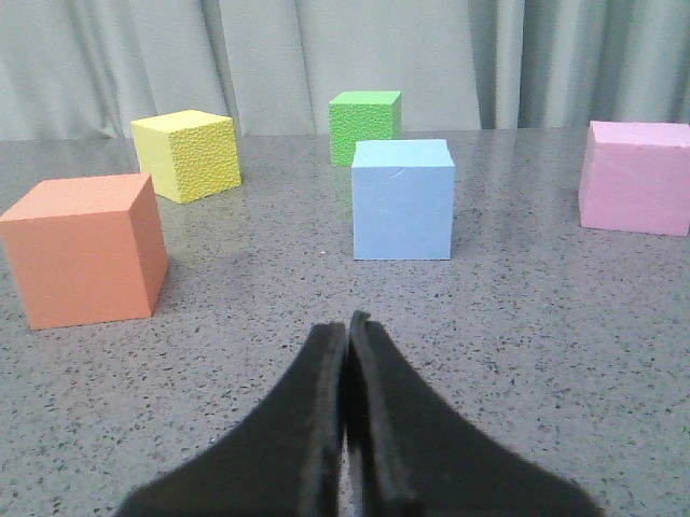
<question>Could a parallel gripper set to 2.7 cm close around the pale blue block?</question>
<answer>No</answer>
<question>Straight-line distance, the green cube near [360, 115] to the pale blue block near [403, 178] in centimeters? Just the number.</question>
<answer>19.7</answer>
